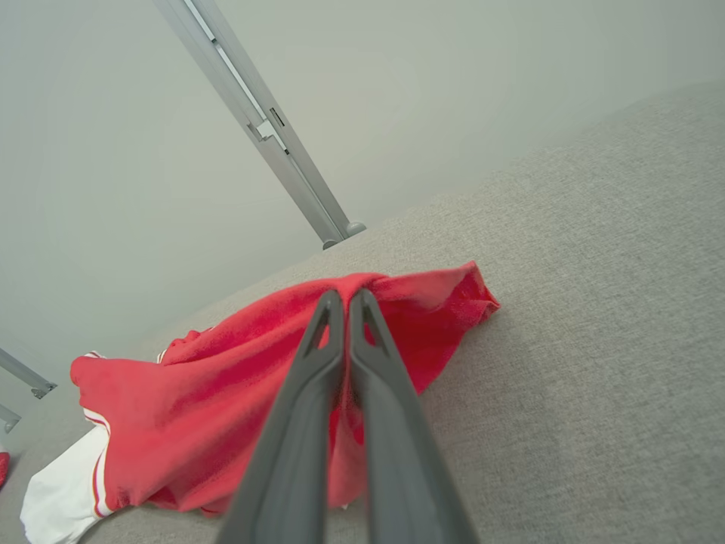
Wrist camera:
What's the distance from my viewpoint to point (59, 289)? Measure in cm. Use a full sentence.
In this image, the depth of point (59, 289) is roughly 83.0 cm.
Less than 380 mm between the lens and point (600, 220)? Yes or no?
Yes
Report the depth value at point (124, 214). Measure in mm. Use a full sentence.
Relative to the camera, point (124, 214) sits at a depth of 731 mm.
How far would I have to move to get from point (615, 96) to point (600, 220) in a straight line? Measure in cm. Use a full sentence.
The segment joining point (615, 96) and point (600, 220) has a length of 52.4 cm.
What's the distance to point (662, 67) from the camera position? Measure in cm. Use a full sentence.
From the viewpoint of this photo, point (662, 67) is 61.6 cm away.
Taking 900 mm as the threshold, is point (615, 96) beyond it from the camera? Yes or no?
No
